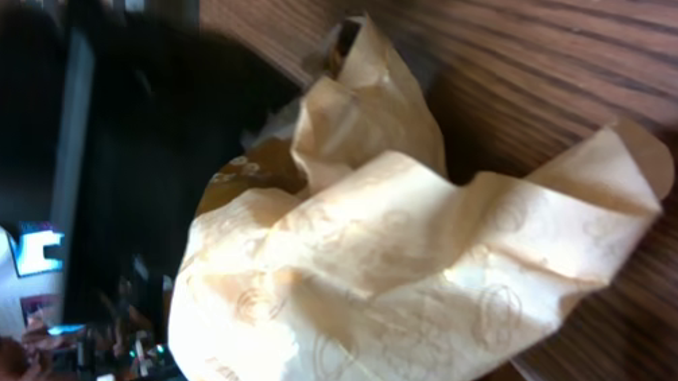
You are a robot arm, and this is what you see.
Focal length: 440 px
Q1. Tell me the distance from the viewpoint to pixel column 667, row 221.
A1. about 0.094m

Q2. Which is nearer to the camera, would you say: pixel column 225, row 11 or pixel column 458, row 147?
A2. pixel column 458, row 147

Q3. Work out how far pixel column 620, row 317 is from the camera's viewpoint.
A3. about 0.105m

